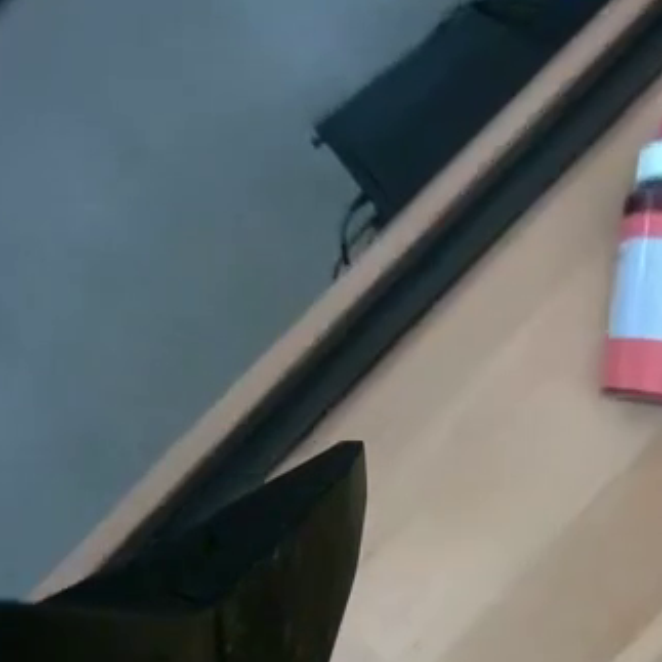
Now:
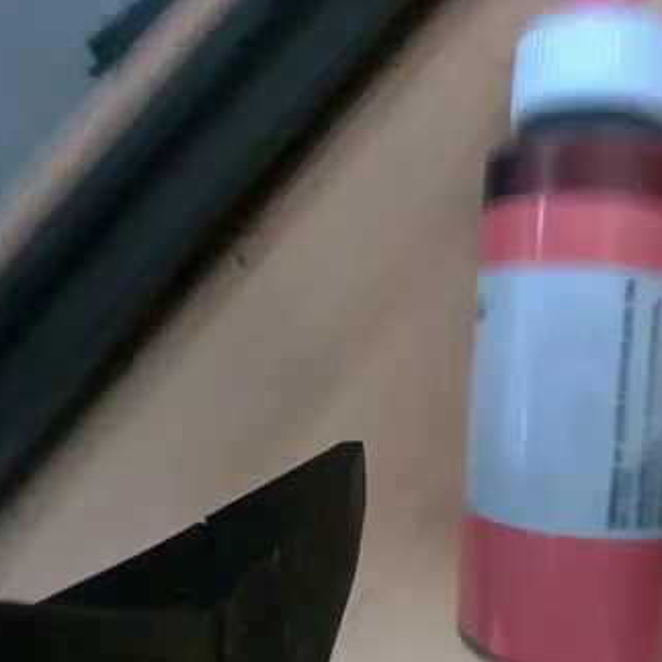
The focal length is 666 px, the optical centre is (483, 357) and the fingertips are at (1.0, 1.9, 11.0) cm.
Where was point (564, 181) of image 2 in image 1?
[658, 207]
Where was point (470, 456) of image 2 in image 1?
[611, 313]
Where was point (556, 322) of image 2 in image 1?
[651, 260]
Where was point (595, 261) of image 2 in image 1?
out of view
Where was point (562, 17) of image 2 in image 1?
[660, 144]
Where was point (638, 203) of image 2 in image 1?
out of view
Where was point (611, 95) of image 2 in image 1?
out of view
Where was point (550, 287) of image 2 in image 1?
[650, 247]
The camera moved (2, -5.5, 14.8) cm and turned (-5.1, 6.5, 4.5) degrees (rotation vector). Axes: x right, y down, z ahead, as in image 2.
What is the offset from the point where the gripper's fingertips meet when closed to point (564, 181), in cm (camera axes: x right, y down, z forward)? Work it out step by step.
Match in image 1: (658, 207)
Lens distortion: small
With the camera's turn undone = (658, 207) rotated by (5.1, -6.5, -4.5) degrees = (568, 137)
Disparity in y = 137 − 181 = -44 px
Pixels from centre = 137 − 357 = -220 px
Depth = (focal length × move down − pixels from centre × move ahead) ÷ disparity = (666 × (-5.5) − (-220) × 14.8) ÷ (-44) = (-3663 − (-3256)) ÷ (-44) = -407 ÷ (-44) = 9.2 cm
Right of the camera = (x − centre x) × depth ÷ focal length = (564 − 483) × 9.2 ÷ 666 = 1.1 cm
Down from the camera = (y − centre y) × depth ÷ focal length = (181 − 357) × 9.2 ÷ 666 = -2.4 cm
Offset = (right, down, depth) − fingertips = (1.1, -2.4, 9.2) − (1.0, 1.9, 11.0) = (0.1, -4.3, -1.8) cm
Is that point where the fingertips would close? no
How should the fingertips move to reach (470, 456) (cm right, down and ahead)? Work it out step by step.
Match in image 1: (611, 313)
Lens distortion: small
With the camera's turn undone = (611, 313) rotated by (5.1, -6.5, -4.5) degrees = (529, 247)
Disparity in y = 247 − 456 = -209 px
Pixels from centre = 247 − 357 = -110 px
Depth = (focal length × move down − pixels from centre × move ahead) ÷ disparity = (666 × (-5.5) − (-110) × 14.8) ÷ (-209) = (-3663 − (-1628)) ÷ (-209) = -2035 ÷ (-209) = 9.7 cm
Right of the camera = (x − centre x) × depth ÷ focal length = (470 − 483) × 9.7 ÷ 666 = -0.2 cm
Down from the camera = (y − centre y) × depth ÷ focal length = (456 − 357) × 9.7 ÷ 666 = 1.4 cm
Offset = (right, down, depth) − fingertips = (-0.2, 1.4, 9.7) − (1.0, 1.9, 11.0) = (-1.2, -0.5, -1.3) cm
Is that point where the fingertips would close? yes
